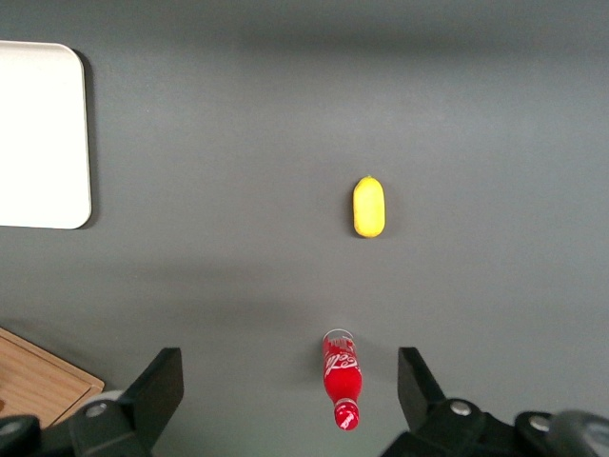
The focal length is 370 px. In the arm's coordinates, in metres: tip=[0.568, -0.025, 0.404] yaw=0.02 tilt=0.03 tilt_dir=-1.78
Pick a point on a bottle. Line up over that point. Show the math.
Bottle: at (341, 367)
Spot straight below the gripper: (305, 221)
Error right in the image ≈ 0.045 m
Error up in the image ≈ -0.183 m
Image right, in the arm's axes = (cos(yaw), sin(yaw)) = (cos(0.02), sin(0.02)) = (1.000, 0.020)
Image up, in the arm's axes = (-sin(yaw), cos(yaw)) = (-0.020, 1.000)
Move = error right · image right + error up · image up = 0.045 · (1.000, 0.020) + (-0.183) · (-0.020, 1.000) = (0.049, -0.182) m
Target = tip + move = (0.568, -0.025) + (0.049, -0.182) = (0.617, -0.207) m
Length of the move = √(0.049² + (-0.182)²) = 0.188 m
Lined up already (within 0.02 m)? 0.188 ≥ 0.02, so no
